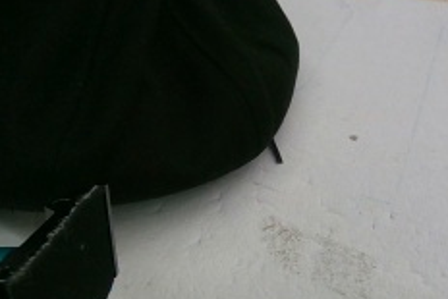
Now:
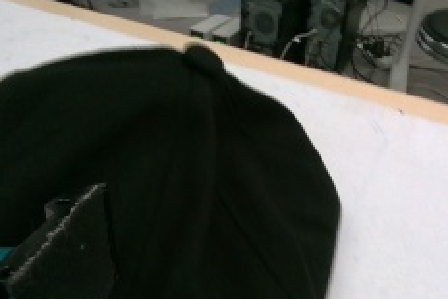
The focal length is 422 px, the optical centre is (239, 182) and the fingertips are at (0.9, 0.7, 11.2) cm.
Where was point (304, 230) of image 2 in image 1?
[258, 50]
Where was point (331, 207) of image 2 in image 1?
[285, 37]
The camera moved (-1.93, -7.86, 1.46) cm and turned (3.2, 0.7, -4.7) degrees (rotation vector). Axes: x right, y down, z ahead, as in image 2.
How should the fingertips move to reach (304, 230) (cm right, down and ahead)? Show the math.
In image 1: (258, 50)
Lens distortion: small
Without the rotation = (258, 50) rotated by (-3.2, -0.7, 4.7) degrees = (262, 77)
Parallax in y = 77 - 230 = -153 px
Pixels from centre = 77 - 182 = -105 px
Depth = (focal length * move down - pixels from centre * move ahead) / parallax = (422 * (-7.86) - (-105) * 1.46) / (-153) = (-3316.92 - (-153.3)) / (-153) = -3163.62 / (-153) = 20.7 cm
Right of the camera = (x - centre x) * depth / focal length = (304 - 239) * 20.7 / 422 = 3.2 cm
Down from the camera = (y - centre y) * depth / focal length = (230 - 182) * 20.7 / 422 = 2.4 cm
From the fingertips = (right, down, depth) - fingertips = (3.2, 2.4, 20.7) - (0.9, 0.7, 11.2) = (2.3, 1.7, 9.5) cm
Between the fingers? no
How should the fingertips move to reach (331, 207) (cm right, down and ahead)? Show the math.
In image 1: (285, 37)
Lens distortion: small
Without the rotation = (285, 37) rotated by (-3.2, -0.7, 4.7) degrees = (290, 67)
Parallax in y = 67 - 207 = -140 px
Pixels from centre = 67 - 182 = -115 px
Depth = (focal length * move down - pixels from centre * move ahead) / parallax = (422 * (-7.86) - (-115) * 1.46) / (-140) = (-3316.92 - (-167.9)) / (-140) = -3149.02 / (-140) = 22.5 cm
Right of the camera = (x - centre x) * depth / focal length = (331 - 239) * 22.5 / 422 = 4.9 cm
Down from the camera = (y - centre y) * depth / focal length = (207 - 182) * 22.5 / 422 = 1.3 cm
From the fingertips = (right, down, depth) - fingertips = (4.9, 1.3, 22.5) - (0.9, 0.7, 11.2) = (4.0, 0.6, 11.3) cm
Between the fingers? no
